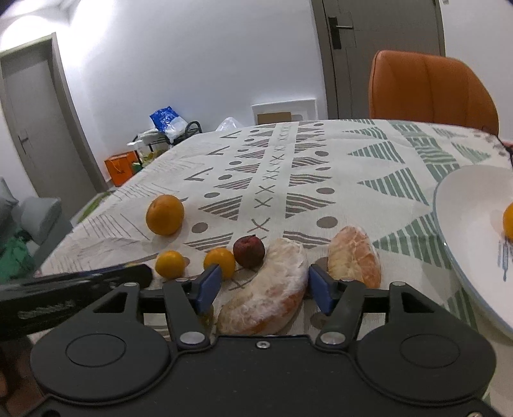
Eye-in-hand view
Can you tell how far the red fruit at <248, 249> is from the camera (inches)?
6.8 in.
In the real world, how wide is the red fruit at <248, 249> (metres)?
0.023 m.
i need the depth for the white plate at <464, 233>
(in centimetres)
14.6 cm.
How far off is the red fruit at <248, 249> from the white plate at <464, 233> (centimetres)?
18.0 cm.
